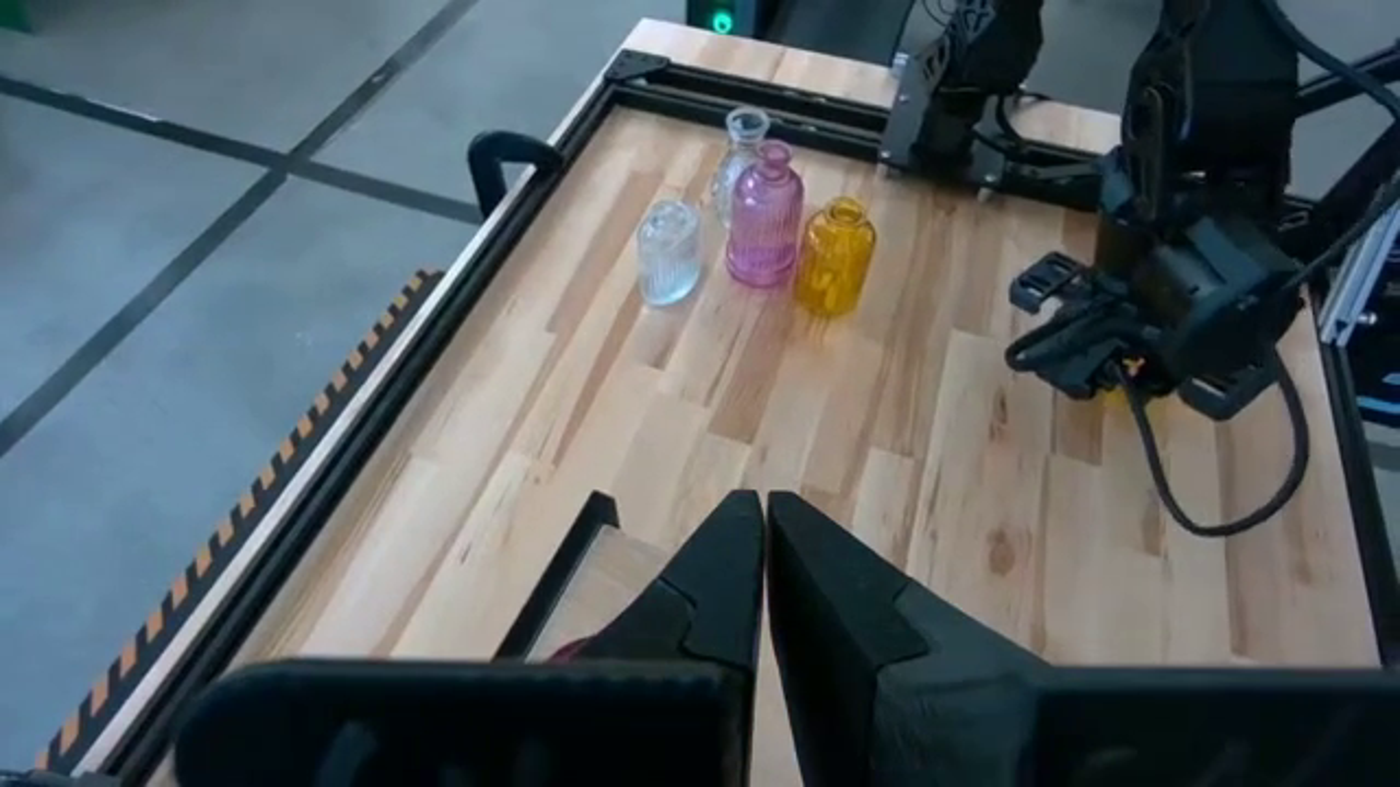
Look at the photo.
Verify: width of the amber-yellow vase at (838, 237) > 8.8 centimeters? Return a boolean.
False

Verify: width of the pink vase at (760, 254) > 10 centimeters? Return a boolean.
False

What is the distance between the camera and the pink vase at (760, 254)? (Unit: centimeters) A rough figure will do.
Looks like 63 centimeters.

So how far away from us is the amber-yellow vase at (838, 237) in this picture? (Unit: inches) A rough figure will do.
I'd say 23 inches.

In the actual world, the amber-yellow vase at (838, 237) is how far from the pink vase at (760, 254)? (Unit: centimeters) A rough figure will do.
Just about 8 centimeters.

